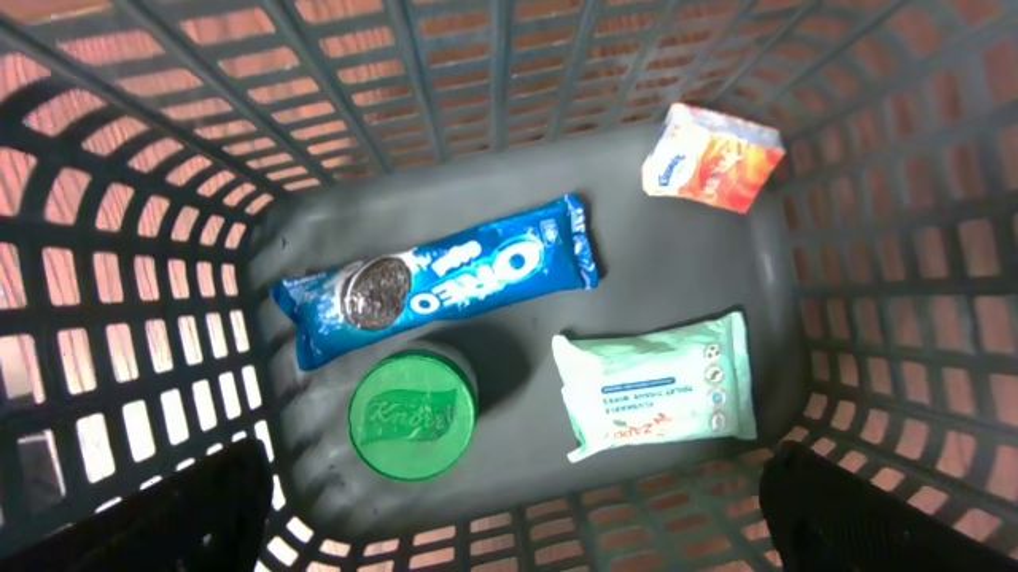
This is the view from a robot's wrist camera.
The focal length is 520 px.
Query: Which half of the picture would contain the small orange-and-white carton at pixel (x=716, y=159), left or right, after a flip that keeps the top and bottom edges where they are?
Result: Left
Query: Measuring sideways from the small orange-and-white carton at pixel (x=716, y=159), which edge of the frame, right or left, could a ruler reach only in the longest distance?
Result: Left
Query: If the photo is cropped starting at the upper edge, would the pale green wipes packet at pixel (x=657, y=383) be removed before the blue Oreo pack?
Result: No
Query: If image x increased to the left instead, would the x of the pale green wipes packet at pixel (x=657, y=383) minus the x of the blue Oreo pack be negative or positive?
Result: Negative
